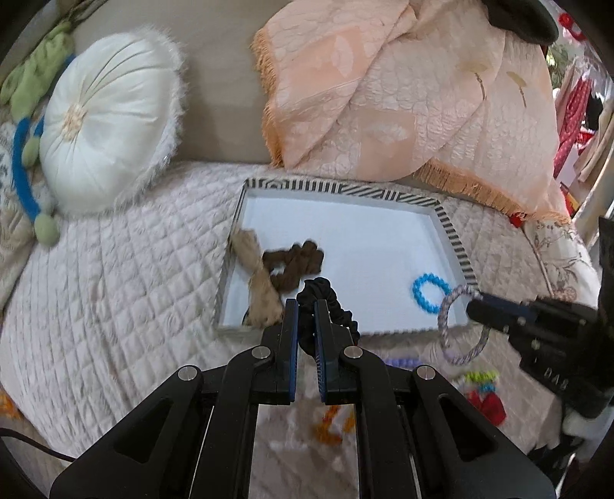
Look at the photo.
Operator: What's the camera depth reading for the peach blanket @ <403, 88>?
1) 6.6 in
2) 12.0 in
3) 3.7 in
Robot: 2
Operator: Find the distance between the peach blanket @ <403, 88> and the brown scrunchie @ <296, 263>.
1) 13.4 in
2) 49.9 in
3) 25.9 in
Robot: 1
Operator: Who's closer to the camera, the tan scrunchie @ <257, 276> or the striped tray @ <338, 188>?
1) the striped tray
2) the tan scrunchie
Robot: 2
Operator: Is the spot at pixel <289, 259> set back farther from the camera than the spot at pixel <329, 338>?
1) Yes
2) No
Robot: 1
Operator: From the viewpoint of this shot, is the brown scrunchie @ <296, 263> under 20 in away?
1) Yes
2) No
Robot: 1
Operator: checking depth order, the spot at pixel <155, 80> or the spot at pixel <122, 329> nearer the camera?
1) the spot at pixel <155, 80>
2) the spot at pixel <122, 329>
Robot: 2
Operator: From this vantage point, how far off is the spot at pixel <402, 351>?
1) 9.3 in
2) 6.0 in
Robot: 1
Operator: Is the gap between the camera and the spot at pixel <390, 202> smaller than 9 in?
1) Yes
2) No
Robot: 2
